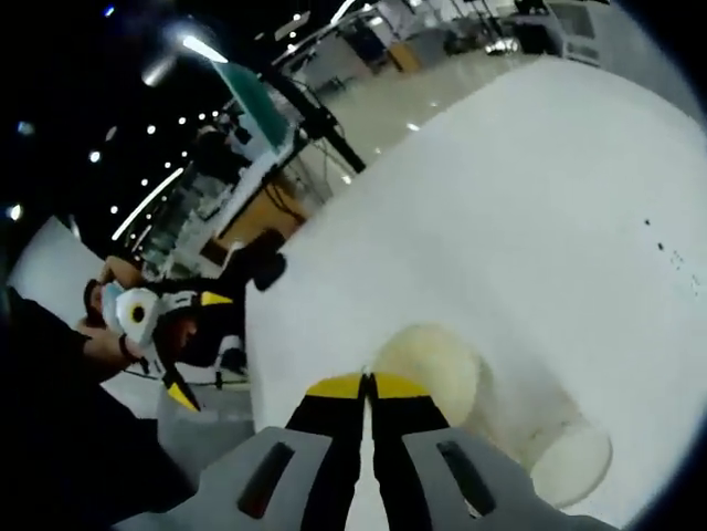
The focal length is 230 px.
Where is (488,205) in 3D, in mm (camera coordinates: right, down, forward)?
(156, -81, 259)

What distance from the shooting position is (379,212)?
1.234 feet

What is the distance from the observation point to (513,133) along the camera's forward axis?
28.9 centimetres

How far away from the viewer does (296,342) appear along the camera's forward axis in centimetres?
33.4

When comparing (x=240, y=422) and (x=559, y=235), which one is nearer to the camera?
(x=559, y=235)

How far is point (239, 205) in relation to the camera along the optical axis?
0.434 m

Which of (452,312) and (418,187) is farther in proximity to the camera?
(418,187)

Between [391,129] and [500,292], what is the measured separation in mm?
2883

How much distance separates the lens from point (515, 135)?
28.4cm

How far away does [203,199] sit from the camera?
15.620ft

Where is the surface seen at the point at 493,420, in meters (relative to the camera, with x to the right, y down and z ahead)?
(0.109, 0.129, 0.147)

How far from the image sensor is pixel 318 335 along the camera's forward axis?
31.6 cm

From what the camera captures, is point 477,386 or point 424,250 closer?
point 477,386

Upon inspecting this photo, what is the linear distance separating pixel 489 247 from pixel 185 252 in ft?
20.739

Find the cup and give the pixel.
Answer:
(431, 371)

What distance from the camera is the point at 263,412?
298 mm

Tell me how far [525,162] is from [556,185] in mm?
65

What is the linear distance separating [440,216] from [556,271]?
16.8 cm
